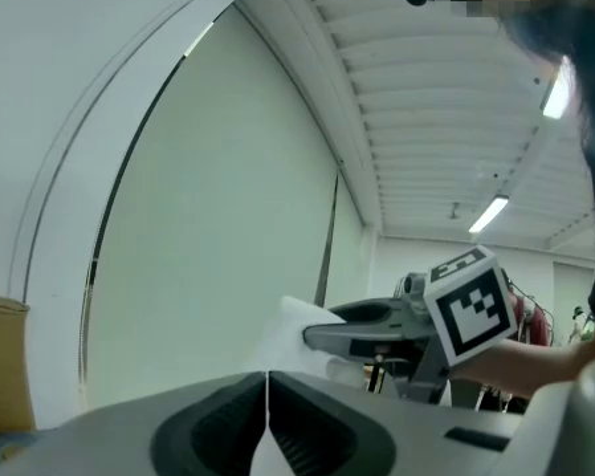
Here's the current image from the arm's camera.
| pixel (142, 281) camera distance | 16.6 in |
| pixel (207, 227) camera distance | 25.3 in |
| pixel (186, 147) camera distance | 22.2 in |
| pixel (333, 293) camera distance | 81.6 in |
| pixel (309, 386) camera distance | 3.1 in |
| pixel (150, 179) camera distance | 18.0 in |
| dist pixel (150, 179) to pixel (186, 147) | 6.8 in |
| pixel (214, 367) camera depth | 24.8 in |
